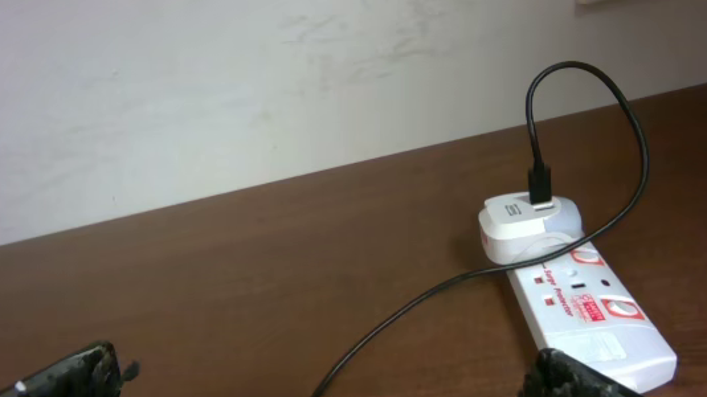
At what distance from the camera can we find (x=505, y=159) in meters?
0.536

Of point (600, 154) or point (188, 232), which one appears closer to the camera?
point (600, 154)

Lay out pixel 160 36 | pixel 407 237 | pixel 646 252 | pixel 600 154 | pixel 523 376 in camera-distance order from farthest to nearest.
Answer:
pixel 160 36, pixel 600 154, pixel 407 237, pixel 646 252, pixel 523 376

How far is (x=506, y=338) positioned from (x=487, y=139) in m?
0.353

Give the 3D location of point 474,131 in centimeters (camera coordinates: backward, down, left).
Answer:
(-61.5, -9.3, -16.9)

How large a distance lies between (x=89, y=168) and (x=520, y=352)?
611mm

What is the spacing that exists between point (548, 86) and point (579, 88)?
4.2 centimetres

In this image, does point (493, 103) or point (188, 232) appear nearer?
point (188, 232)

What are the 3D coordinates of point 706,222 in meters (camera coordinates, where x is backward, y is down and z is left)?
(-0.362, 0.020, -0.285)

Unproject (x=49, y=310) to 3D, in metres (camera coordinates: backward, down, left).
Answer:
(-0.459, 0.126, 0.343)

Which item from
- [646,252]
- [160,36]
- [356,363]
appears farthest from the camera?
[160,36]

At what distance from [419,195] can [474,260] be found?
0.453 feet

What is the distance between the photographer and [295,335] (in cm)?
34.6

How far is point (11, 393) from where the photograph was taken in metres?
0.063

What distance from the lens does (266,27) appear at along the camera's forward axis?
0.537 metres

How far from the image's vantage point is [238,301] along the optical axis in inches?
15.87

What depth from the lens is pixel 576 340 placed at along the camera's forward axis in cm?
25.8

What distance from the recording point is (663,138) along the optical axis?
497 mm

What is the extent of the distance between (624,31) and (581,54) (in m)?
0.054

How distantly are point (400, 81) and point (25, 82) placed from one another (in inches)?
19.73

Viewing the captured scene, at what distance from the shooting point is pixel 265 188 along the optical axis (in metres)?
0.620

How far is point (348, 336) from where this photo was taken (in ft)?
1.092

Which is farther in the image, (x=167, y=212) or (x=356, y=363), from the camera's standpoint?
(x=167, y=212)
